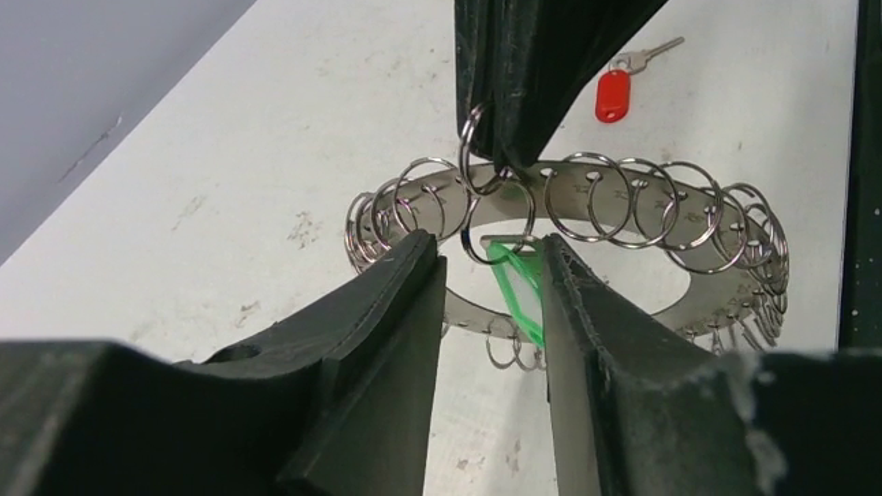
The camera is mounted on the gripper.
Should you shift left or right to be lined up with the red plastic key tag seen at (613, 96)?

right

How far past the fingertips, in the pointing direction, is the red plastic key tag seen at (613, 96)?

roughly 218mm

